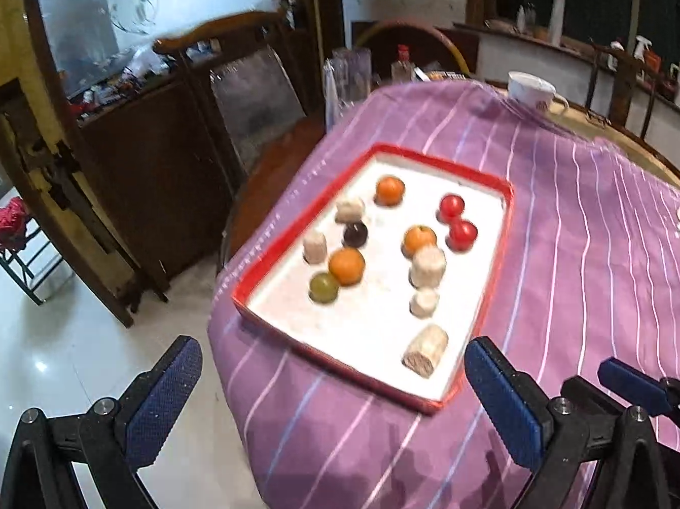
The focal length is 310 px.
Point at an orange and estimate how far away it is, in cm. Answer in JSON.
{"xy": [348, 264], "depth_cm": 28.2}
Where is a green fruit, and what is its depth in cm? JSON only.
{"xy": [325, 286], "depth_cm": 27.7}
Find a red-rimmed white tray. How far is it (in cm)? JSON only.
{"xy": [361, 335], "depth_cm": 26.0}
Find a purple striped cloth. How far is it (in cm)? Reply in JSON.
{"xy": [373, 481], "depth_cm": 17.7}
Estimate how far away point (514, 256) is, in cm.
30.2
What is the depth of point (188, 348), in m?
0.10
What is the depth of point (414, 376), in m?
0.23
